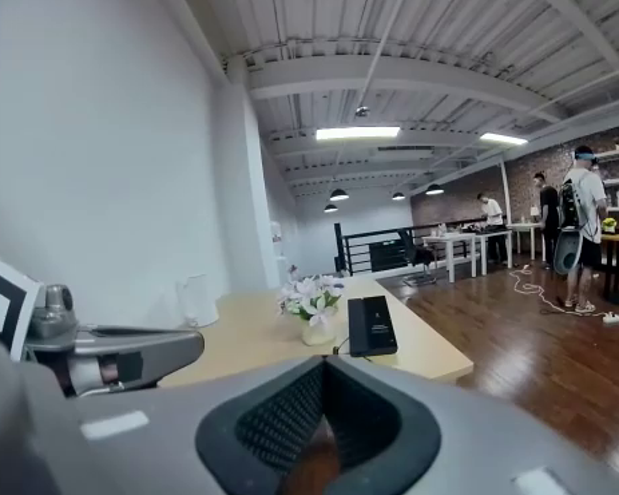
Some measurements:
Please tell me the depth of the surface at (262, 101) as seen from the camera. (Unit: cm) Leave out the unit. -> 238.2
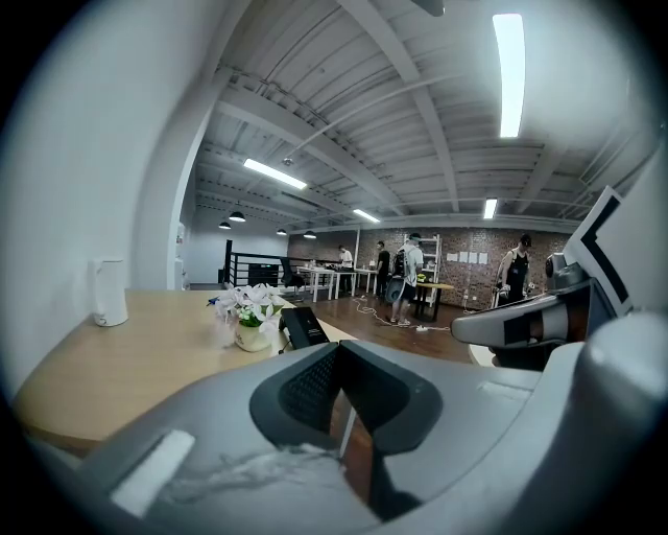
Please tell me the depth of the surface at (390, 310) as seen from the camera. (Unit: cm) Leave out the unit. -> 342.7
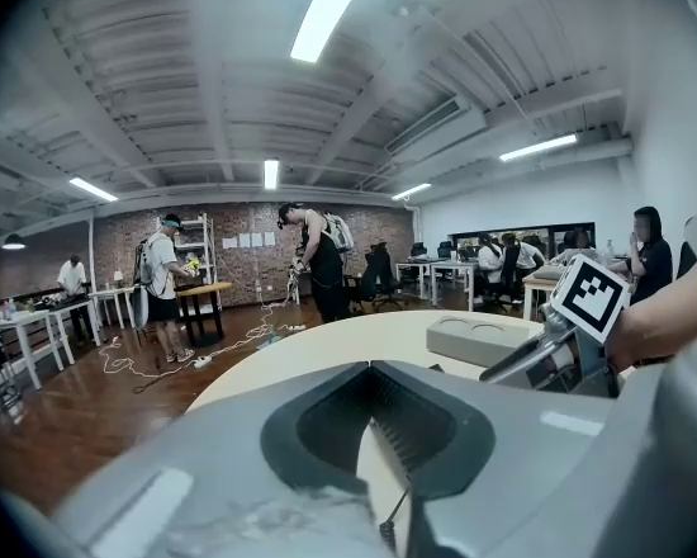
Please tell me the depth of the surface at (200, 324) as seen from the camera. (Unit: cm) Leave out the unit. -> 250.4
